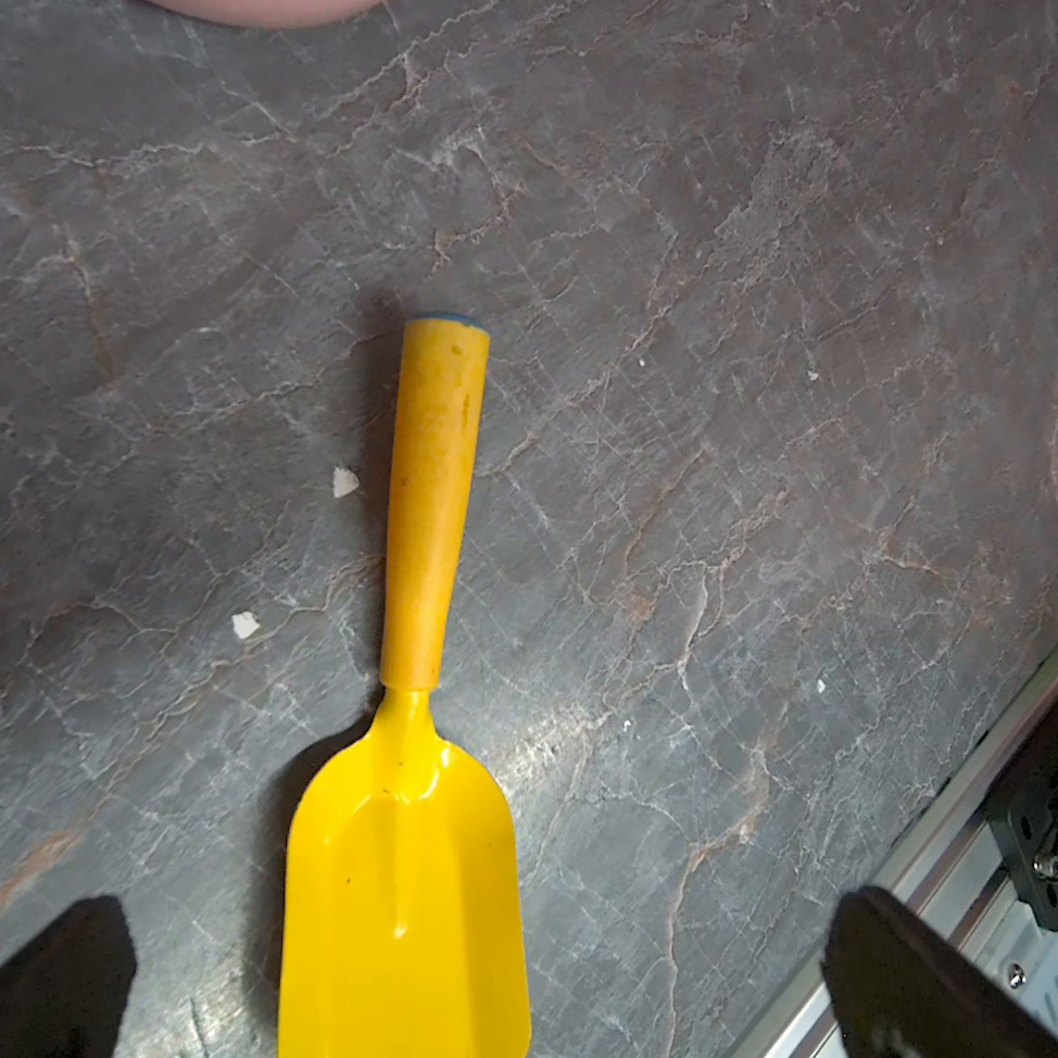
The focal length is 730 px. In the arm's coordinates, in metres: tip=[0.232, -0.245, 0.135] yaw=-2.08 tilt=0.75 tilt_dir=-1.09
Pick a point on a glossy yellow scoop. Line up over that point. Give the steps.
Glossy yellow scoop: pixel (404, 999)
Going straight down, the gripper lands at: (275, 762)
Error right in the image: about 0.035 m
Error up in the image: about -0.060 m
Image right, in the arm's axes = (cos(yaw), sin(yaw)) = (cos(-2.08), sin(-2.08)) = (-0.487, -0.873)
Image up, in the arm's axes = (-sin(yaw), cos(yaw)) = (0.873, -0.487)
Move = error right * image right + error up * image up = 0.035 * (-0.487, -0.873) + (-0.060) * (0.873, -0.487) = (-0.069, -0.001) m
New position = tip + move = (0.232, -0.245) + (-0.069, -0.001) = (0.163, -0.246) m
Distance to move = sqrt((-0.069)^2 + (-0.001)^2) = 0.069 m
Lined up before moving (within 0.02 m)? 0.069 >= 0.02, so no
